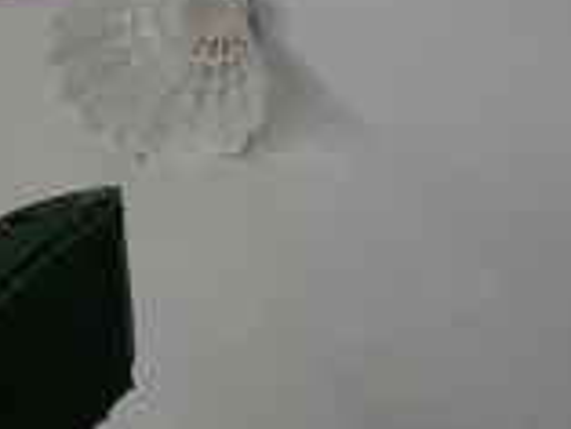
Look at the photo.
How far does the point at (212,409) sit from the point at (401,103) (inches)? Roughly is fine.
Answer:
4 inches or so.
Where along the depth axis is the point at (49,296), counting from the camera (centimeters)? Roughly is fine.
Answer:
That's 8 centimeters.
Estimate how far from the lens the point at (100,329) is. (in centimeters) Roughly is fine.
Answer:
Roughly 8 centimeters from the viewpoint.
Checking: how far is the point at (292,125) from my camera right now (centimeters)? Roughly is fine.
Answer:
26 centimeters, roughly.
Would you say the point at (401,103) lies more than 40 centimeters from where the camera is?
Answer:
No
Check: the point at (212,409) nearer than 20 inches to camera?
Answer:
Yes
